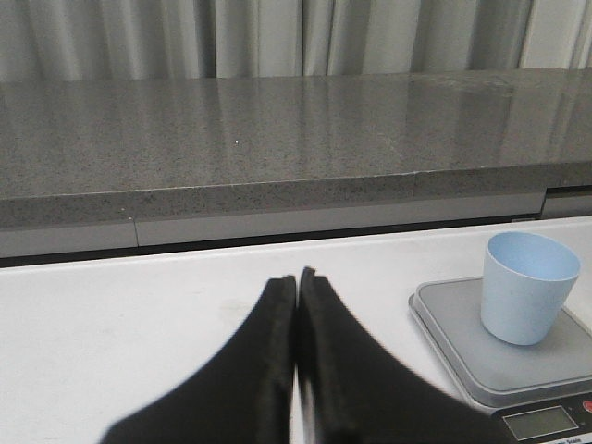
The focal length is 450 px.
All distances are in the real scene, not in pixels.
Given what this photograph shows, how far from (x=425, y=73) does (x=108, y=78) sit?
78.9 centimetres

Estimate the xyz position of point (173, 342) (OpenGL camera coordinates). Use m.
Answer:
(-0.125, -0.143, -0.462)

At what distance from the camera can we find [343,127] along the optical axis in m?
0.773

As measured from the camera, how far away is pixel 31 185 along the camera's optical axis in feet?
1.848

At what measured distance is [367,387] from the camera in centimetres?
6.9

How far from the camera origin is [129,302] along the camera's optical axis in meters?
0.515

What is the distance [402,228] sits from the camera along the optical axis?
660mm

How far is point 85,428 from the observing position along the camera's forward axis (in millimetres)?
377

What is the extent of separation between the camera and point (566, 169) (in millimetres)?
643

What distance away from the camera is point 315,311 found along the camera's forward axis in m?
0.099

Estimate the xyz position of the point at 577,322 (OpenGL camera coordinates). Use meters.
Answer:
(0.267, -0.115, -0.435)

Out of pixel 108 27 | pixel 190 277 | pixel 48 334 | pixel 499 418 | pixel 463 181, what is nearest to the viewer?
pixel 499 418

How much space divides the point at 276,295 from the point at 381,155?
1.865ft

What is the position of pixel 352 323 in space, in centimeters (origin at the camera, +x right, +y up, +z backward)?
(1.1, -2.5, -9.3)

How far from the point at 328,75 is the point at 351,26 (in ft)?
0.429

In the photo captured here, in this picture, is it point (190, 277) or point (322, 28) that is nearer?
point (190, 277)

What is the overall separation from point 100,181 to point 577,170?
25.50 inches

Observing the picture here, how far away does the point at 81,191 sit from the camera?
0.549 m

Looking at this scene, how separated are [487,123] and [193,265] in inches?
21.78

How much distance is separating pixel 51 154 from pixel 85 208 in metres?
0.159

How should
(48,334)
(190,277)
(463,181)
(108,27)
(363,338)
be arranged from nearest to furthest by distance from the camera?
(363,338)
(48,334)
(190,277)
(463,181)
(108,27)

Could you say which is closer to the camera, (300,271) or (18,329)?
(18,329)

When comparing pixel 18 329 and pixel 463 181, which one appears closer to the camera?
pixel 18 329
